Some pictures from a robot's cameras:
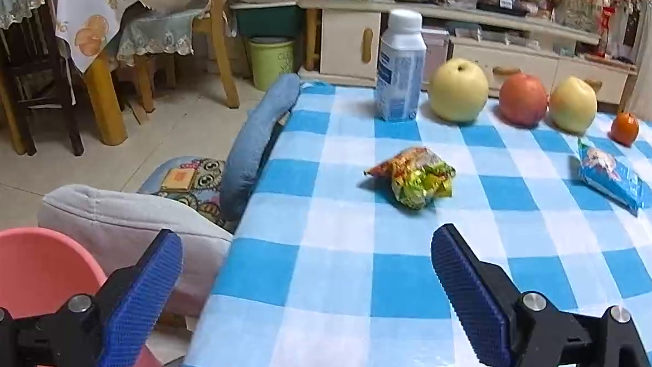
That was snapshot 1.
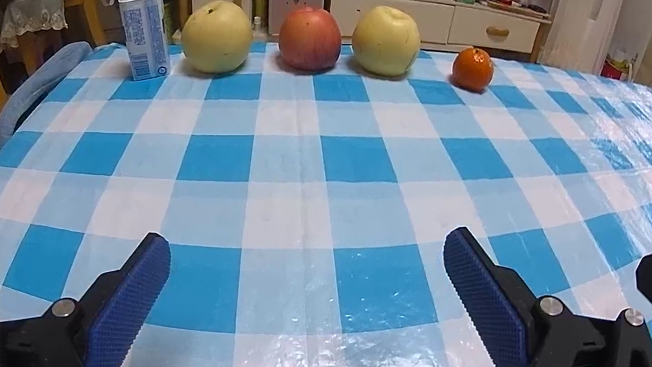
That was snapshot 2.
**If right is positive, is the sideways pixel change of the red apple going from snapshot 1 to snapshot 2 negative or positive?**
negative

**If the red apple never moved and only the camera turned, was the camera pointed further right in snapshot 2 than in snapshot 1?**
yes

